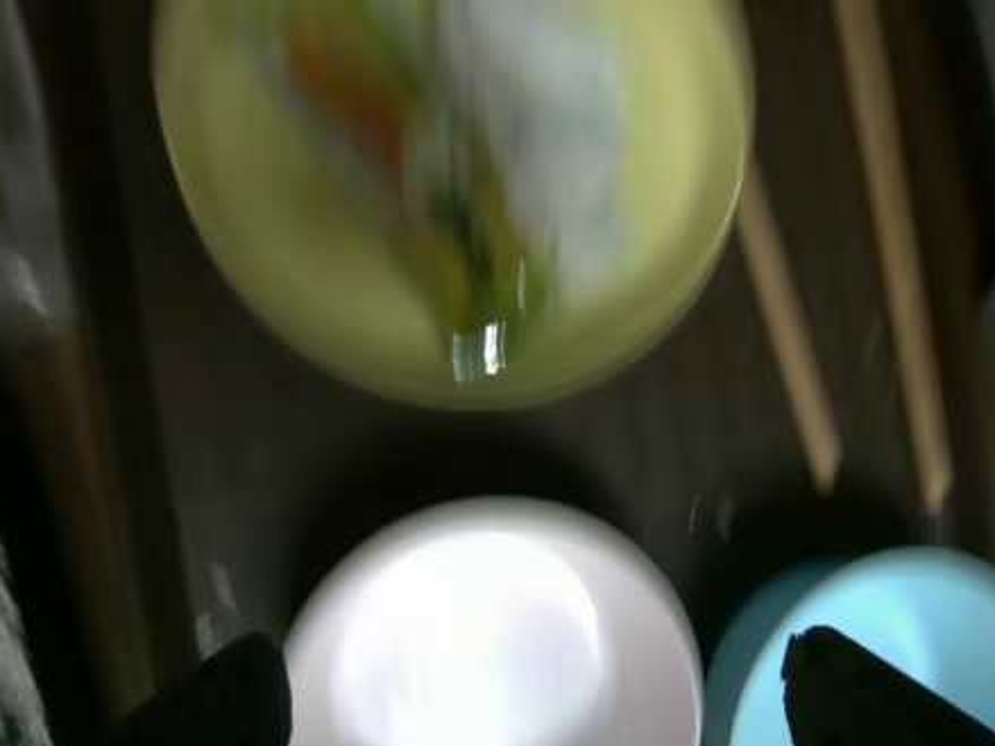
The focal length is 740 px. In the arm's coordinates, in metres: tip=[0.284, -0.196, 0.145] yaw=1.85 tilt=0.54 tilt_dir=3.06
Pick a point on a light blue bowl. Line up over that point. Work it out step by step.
Light blue bowl: at (925, 604)
Spot straight below the gripper: (436, 535)
Gap right in the picture ≈ 0.168 m
Gap up in the picture ≈ -0.025 m
Picture right, in the arm's axes = (cos(yaw), sin(yaw)) = (cos(1.85), sin(1.85)) = (-0.276, 0.961)
Picture up, in the arm's axes = (-sin(yaw), cos(yaw)) = (-0.961, -0.276)
Move = gap right * picture right + gap up * picture up = 0.168 * (-0.276, 0.961) + (-0.025) * (-0.961, -0.276) = (-0.022, 0.168) m
Target = tip + move = (0.284, -0.196) + (-0.022, 0.168) = (0.262, -0.028) m
Length of the move = sqrt((-0.022)^2 + 0.168^2) = 0.169 m
Already lined up (within 0.02 m)? 0.169 >= 0.02, so no
